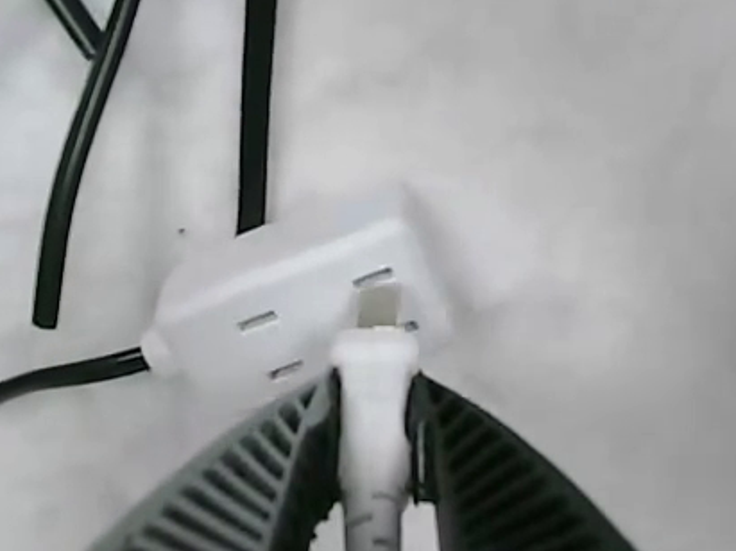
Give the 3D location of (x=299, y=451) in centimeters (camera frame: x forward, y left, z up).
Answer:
(11.1, 0.9, -2.4)

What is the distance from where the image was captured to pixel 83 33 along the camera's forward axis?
0.13 m

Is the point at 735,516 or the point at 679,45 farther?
the point at 735,516

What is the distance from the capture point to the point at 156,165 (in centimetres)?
14.3

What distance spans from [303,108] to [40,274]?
0.06 metres

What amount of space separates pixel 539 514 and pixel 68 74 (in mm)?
99

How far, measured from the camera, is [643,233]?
161mm

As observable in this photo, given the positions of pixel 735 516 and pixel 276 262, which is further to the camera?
pixel 735 516

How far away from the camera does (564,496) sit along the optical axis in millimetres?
101

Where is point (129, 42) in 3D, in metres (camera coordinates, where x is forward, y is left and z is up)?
(0.131, 0.038, 0.038)

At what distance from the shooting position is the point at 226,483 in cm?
10.5

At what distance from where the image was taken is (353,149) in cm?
14.5

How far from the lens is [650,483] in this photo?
198 millimetres

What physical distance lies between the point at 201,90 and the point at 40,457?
8.7 centimetres

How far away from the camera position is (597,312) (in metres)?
0.17

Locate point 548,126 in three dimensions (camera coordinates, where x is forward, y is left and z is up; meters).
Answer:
(0.147, -0.033, 0.027)

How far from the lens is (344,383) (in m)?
0.13

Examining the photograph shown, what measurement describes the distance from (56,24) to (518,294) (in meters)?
0.10

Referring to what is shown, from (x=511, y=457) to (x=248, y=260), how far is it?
65mm

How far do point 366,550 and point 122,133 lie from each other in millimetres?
79
